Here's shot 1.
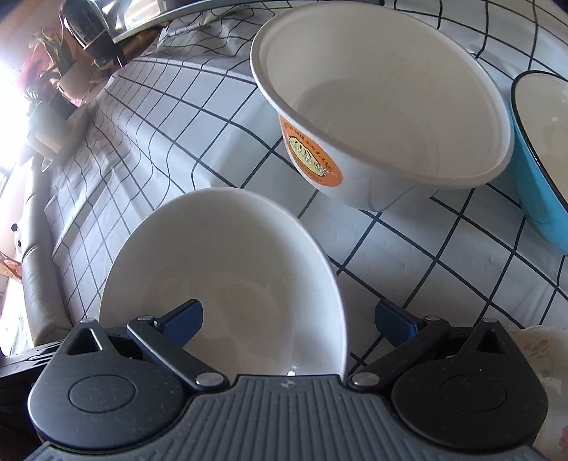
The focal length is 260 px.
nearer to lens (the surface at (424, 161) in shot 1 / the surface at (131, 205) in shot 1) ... surface at (424, 161) in shot 1
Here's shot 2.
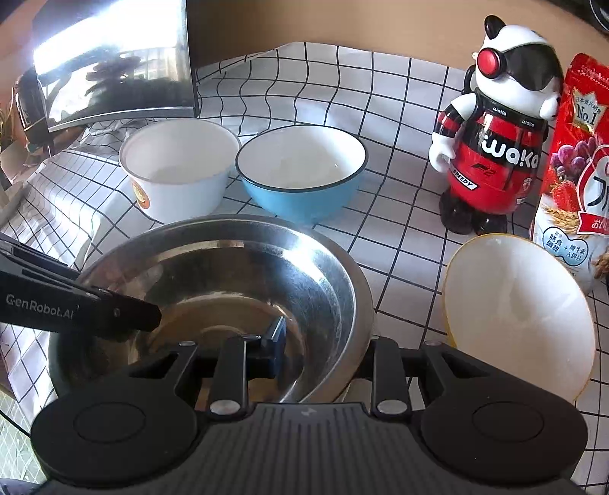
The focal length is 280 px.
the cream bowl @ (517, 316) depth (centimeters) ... 19.7
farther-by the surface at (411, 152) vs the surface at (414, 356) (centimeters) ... 24.8
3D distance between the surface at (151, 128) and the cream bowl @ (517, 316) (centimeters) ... 45.4
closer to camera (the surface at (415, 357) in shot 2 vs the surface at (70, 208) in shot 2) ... surface at (415, 357) in shot 2
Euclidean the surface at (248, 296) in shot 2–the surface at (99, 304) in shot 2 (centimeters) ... 9.1
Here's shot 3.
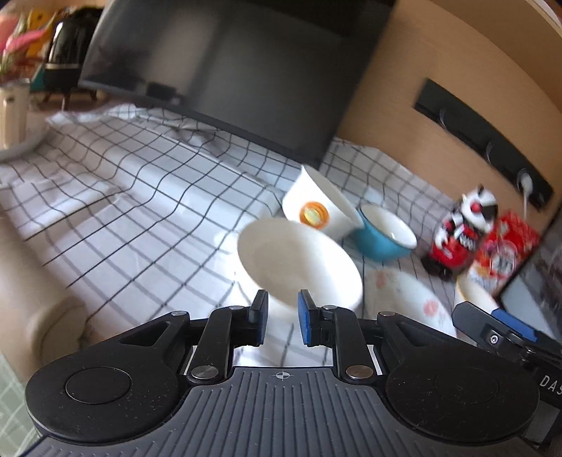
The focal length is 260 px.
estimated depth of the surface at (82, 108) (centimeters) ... 56.8
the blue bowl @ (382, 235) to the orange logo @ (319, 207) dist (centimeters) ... 13.4
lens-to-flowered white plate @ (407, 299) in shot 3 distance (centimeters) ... 41.0
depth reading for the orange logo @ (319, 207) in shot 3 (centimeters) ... 39.3
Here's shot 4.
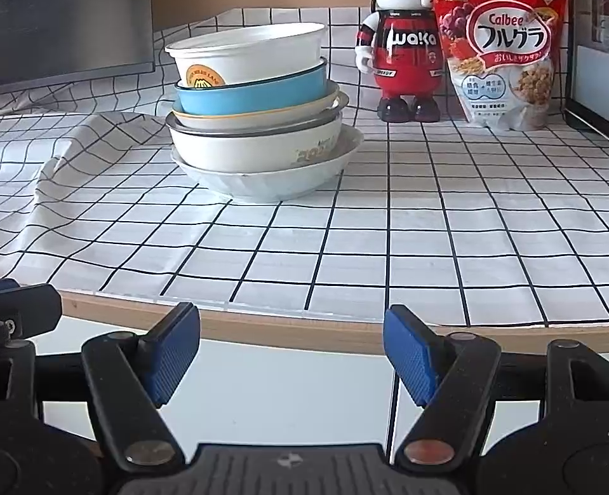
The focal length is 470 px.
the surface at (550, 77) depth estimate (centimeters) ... 57.8
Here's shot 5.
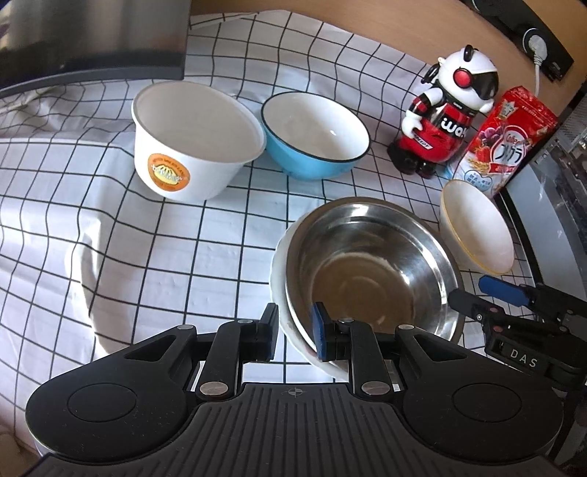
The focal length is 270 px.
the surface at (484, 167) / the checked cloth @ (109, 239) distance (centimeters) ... 52.8
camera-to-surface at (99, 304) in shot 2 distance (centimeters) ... 10.5
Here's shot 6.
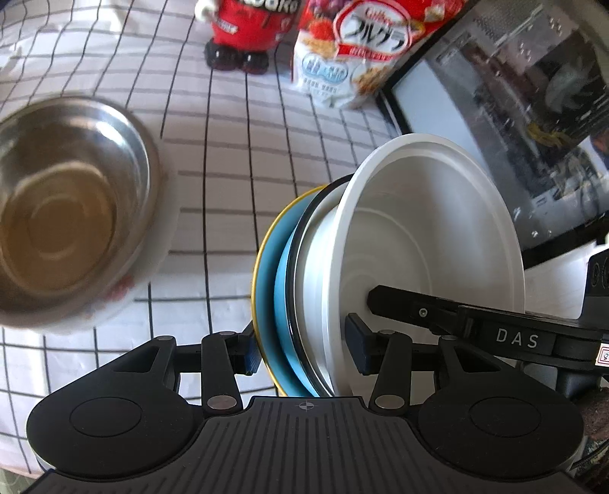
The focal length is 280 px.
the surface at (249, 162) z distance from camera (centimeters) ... 28.0
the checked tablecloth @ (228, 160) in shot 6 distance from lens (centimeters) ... 26.9
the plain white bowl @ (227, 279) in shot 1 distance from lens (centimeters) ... 15.8
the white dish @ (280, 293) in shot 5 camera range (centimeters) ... 19.6
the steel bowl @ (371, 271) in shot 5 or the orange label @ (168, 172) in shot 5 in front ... orange label
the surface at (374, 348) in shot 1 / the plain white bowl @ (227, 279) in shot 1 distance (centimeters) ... 10.0
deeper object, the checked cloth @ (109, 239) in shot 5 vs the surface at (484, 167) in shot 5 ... surface at (484, 167) in shot 5
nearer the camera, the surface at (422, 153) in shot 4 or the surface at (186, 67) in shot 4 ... surface at (186, 67) in shot 4
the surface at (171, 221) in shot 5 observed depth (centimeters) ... 27.6
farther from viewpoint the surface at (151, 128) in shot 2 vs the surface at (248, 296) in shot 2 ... surface at (151, 128) in shot 2
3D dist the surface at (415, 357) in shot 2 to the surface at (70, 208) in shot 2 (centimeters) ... 49.5
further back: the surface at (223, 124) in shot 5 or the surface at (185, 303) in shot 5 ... surface at (223, 124) in shot 5
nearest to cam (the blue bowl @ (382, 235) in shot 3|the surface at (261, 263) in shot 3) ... surface at (261, 263) in shot 3
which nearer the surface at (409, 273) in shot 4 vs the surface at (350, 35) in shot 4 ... surface at (409, 273) in shot 4
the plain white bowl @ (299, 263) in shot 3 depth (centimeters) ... 37.9
